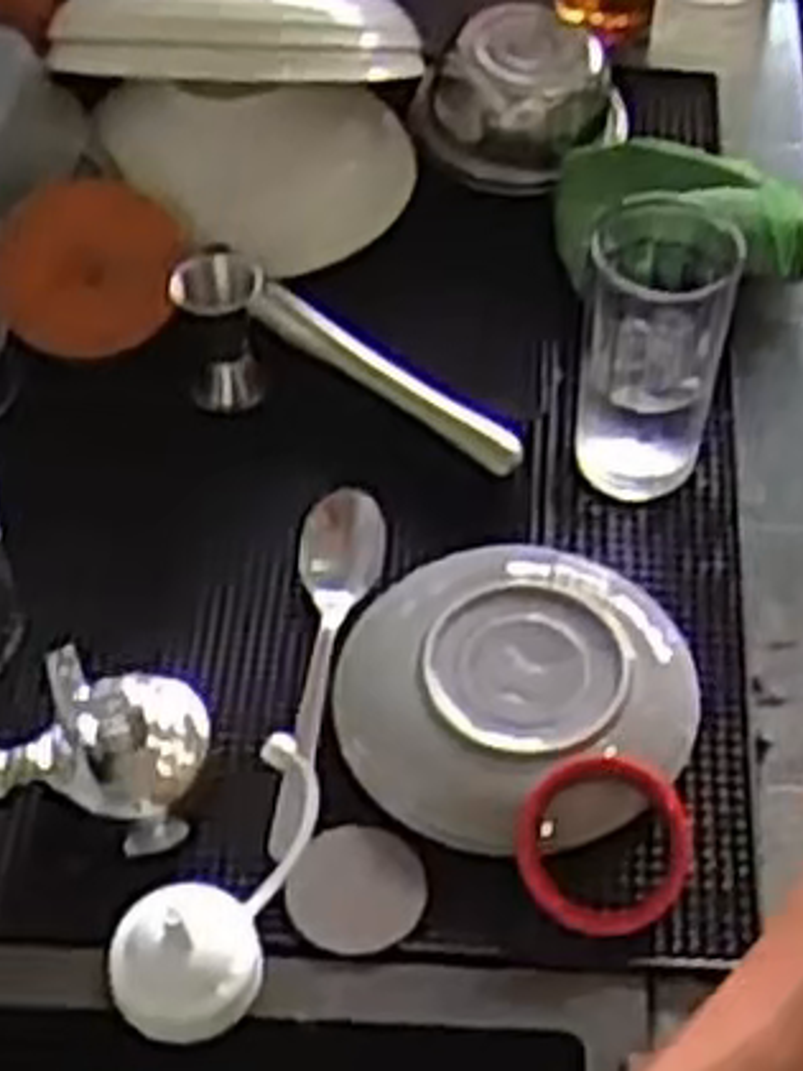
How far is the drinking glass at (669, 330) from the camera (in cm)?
84.0
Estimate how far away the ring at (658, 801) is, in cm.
72.2
